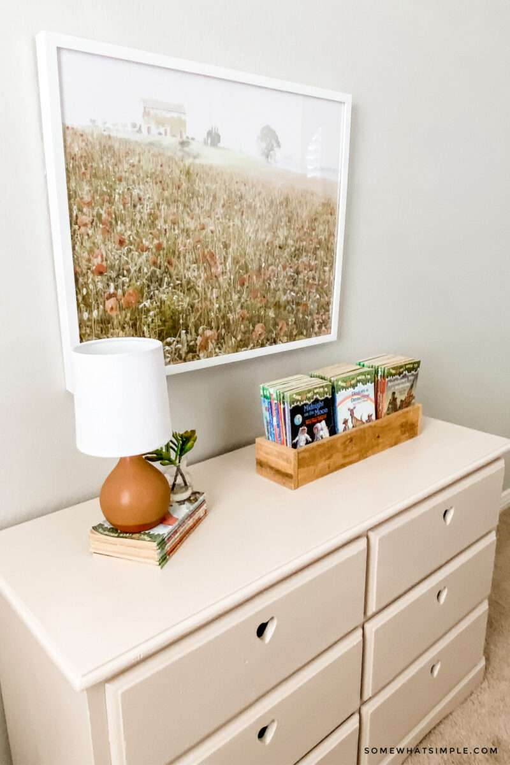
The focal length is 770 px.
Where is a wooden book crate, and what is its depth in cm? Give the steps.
Position in the image: (335, 448)
Opposite edges: (258, 473), (421, 422)
Span in pixels = √((421 - 258)² + (473 - 422)²) = 171 px
True span ≈ 39.4 cm
Distance from the camera = focal length × true span / span in pixels = 770 × 39.4 / 171 = 177.4 cm
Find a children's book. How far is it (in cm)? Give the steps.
Position in the image: (146, 551)
Opposite edges: (91, 551), (204, 517)
Span in pixels = √((204 - 91)² + (551 - 517)²) = 118 px
True span ≈ 22.0 cm
Distance from the camera = focal length × true span / span in pixels = 770 × 22.0 / 118 = 143.6 cm
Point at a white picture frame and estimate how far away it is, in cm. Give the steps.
Position in the image: (60, 184)
Opposite edges: (39, 80), (336, 306)
Span in pixels = √((336 - 39)² + (306 - 80)²) = 373 px
True span ≈ 74.1 cm
Distance from the camera = focal length × true span / span in pixels = 770 × 74.1 / 373 = 153.0 cm
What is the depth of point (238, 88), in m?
1.688
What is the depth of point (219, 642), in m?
1.345
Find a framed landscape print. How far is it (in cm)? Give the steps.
Position in the image: (192, 203)
Opposite edges: (37, 38), (327, 338)
Span in pixels = √((327 - 37)² + (338 - 38)²) = 417 px
True span ≈ 91.3 cm
Distance from the camera = focal length × true span / span in pixels = 770 × 91.3 / 417 = 168.6 cm
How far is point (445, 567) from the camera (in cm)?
184.3
